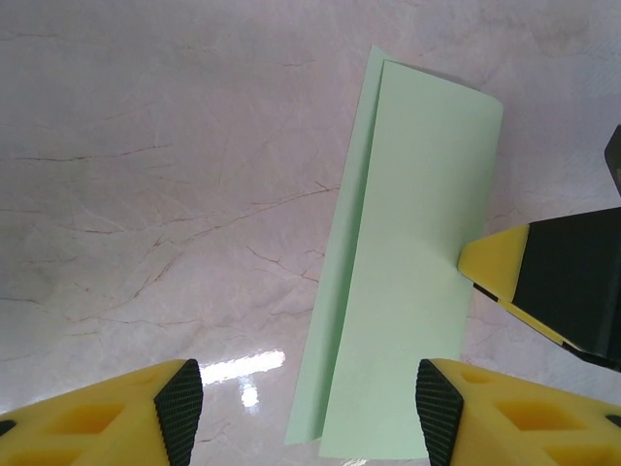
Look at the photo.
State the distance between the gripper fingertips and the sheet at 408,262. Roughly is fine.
Roughly 5 in.
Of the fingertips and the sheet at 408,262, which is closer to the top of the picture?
The sheet at 408,262.
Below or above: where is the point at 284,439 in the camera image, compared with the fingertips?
Below.
